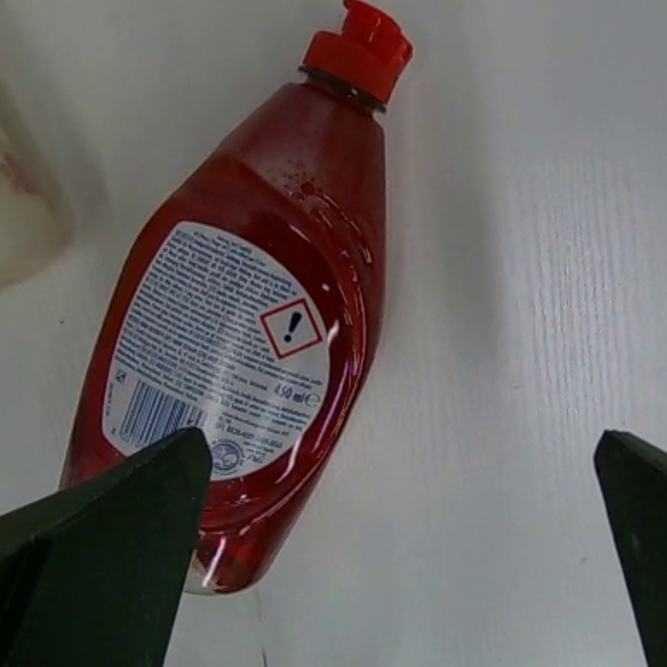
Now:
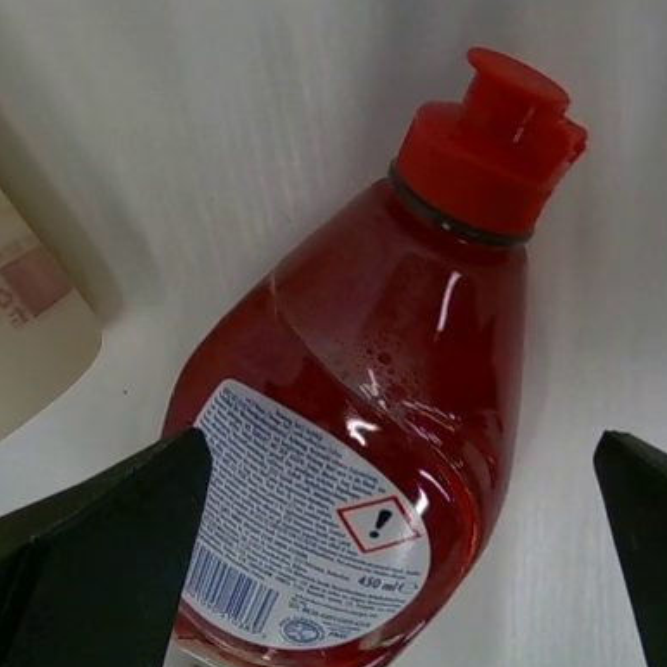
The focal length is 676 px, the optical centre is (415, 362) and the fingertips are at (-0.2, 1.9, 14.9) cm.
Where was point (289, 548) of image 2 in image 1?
[219, 361]
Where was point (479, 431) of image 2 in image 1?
[363, 237]
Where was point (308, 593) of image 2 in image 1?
[233, 409]
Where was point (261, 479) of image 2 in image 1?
[201, 298]
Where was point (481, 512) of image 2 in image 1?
[367, 318]
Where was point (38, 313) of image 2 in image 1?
[27, 192]
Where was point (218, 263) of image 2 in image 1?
[158, 187]
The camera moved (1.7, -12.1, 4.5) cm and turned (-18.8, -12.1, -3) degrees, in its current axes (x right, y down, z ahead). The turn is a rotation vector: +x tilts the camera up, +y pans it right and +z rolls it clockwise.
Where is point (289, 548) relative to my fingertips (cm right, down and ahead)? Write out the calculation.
Same point in image 1: (219, 361)
Lens distortion: small
Corrected for the turn = (219, 361) rotated by (18.8, 12.1, 3) degrees = (368, 128)
Shift in y = 128 - 548 = -420 px
Pixels from centre = 128 - 362 = -234 px
Depth = (focal length * move down - pixels from centre * move ahead) / shift = (676 * (-12.1) - (-234) * 4.5) / (-420) = (-8179.6 - (-1053)) / (-420) = -7126.6 / (-420) = 17.0 cm
Right of the camera = (x - centre x) * depth / focal length = (289 - 415) * 17.0 / 676 = -3.2 cm
Down from the camera = (y - centre y) * depth / focal length = (548 - 362) * 17.0 / 676 = 4.7 cm
From the fingertips = (right, down, depth) - fingertips = (-3.2, 4.7, 17.0) - (-0.2, 1.9, 14.9) = (-3.0, 2.8, 2.1) cm
Between the fingers? no
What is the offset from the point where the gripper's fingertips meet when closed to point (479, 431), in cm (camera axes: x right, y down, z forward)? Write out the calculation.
Same point in image 1: (363, 237)
Lens distortion: small
Corrected for the turn = (363, 237) rotated by (18.8, 12.1, 3) degrees = (524, -19)
Shift in y = -19 - 431 = -450 px
Pixels from centre = -19 - 362 = -381 px
Depth = (focal length * move down - pixels from centre * move ahead) / shift = (676 * (-12.1) - (-381) * 4.5) / (-450) = (-8179.6 - (-1714.5)) / (-450) = -6465.1 / (-450) = 14.4 cm
Right of the camera = (x - centre x) * depth / focal length = (479 - 415) * 14.4 / 676 = 1.4 cm
Down from the camera = (y - centre y) * depth / focal length = (431 - 362) * 14.4 / 676 = 1.5 cm
From the fingertips = (right, down, depth) - fingertips = (1.4, 1.5, 14.4) - (-0.2, 1.9, 14.9) = (1.6, -0.4, -0.5) cm
Between the fingers? yes
